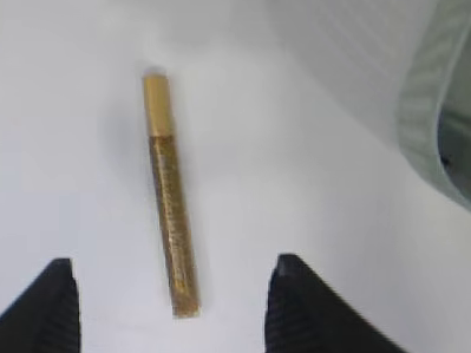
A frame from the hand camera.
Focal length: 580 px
### How far are the tips of the gripper jaws from the gold glue stick @ (170, 202), in m? Tell me briefly.
I'd put it at 0.176 m.

